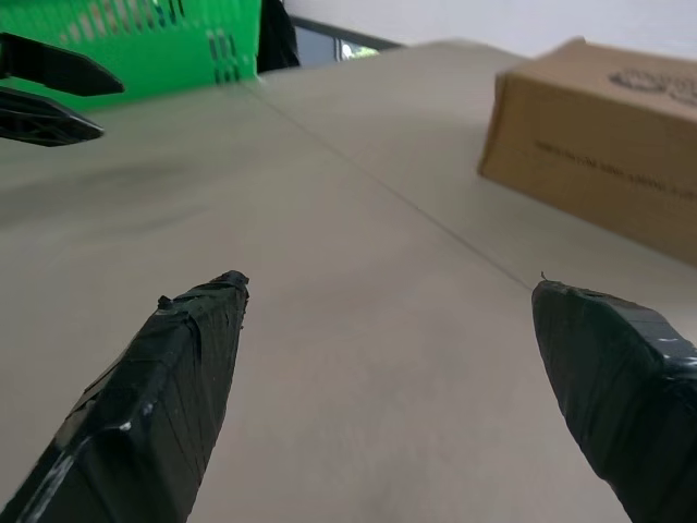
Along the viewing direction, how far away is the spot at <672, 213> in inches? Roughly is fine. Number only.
10
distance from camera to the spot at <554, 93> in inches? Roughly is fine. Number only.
11
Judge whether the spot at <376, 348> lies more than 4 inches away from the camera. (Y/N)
Y.
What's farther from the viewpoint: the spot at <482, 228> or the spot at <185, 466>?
spot at <482, 228>
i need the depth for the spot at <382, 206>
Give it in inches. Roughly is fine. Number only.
12
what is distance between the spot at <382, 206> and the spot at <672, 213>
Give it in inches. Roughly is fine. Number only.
7
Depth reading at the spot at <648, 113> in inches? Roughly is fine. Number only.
9
